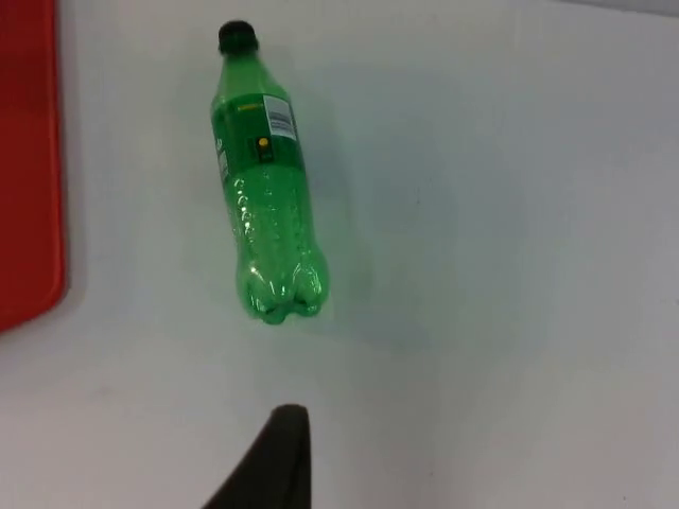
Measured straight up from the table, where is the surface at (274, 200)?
52mm.
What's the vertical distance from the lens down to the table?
431mm.
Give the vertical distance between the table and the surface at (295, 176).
48mm.
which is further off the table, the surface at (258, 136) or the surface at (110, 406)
The surface at (258, 136).
